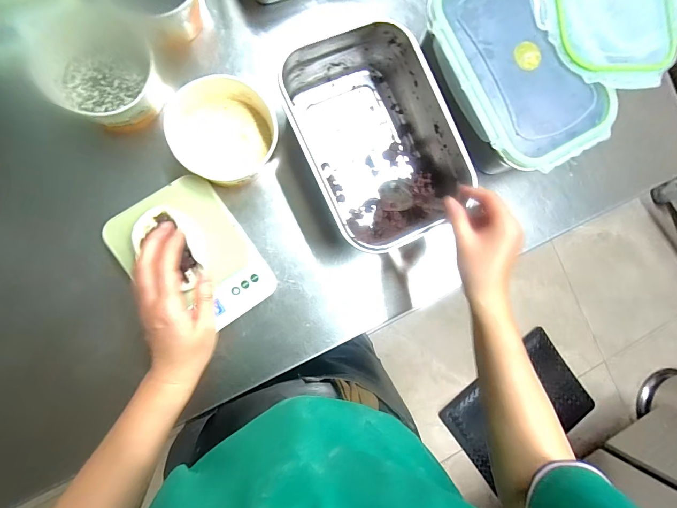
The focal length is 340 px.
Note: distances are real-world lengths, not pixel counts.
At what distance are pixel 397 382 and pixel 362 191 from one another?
1.049 meters

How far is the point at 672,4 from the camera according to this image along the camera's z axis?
0.493m

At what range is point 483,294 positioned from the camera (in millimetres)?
363

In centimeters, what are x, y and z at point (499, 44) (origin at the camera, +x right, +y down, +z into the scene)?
(21.4, -27.8, 45.3)

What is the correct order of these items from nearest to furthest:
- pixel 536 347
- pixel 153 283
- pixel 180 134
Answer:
1. pixel 153 283
2. pixel 180 134
3. pixel 536 347

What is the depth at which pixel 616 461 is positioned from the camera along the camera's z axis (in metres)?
1.188

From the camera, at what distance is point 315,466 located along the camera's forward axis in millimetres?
238

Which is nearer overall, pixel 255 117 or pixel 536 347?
pixel 255 117

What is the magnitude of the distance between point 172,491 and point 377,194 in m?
0.413

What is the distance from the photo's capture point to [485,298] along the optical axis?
1.187ft

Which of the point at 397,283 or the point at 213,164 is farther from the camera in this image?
the point at 397,283

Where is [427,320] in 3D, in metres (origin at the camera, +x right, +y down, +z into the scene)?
(0.355, 0.267, 1.366)

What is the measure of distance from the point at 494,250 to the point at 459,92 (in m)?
0.231

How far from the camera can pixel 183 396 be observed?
339 millimetres

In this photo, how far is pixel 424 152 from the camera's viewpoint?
20.66 inches

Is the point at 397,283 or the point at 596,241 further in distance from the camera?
the point at 596,241

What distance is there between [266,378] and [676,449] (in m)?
1.466

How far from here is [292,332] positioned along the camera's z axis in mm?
490

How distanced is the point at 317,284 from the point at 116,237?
0.263 meters

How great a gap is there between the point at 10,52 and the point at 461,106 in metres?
0.590

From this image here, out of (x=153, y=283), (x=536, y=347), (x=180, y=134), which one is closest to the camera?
(x=153, y=283)

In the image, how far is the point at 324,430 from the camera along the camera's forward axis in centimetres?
30.2

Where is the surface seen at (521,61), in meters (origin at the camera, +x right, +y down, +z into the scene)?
(0.245, -0.259, 0.457)
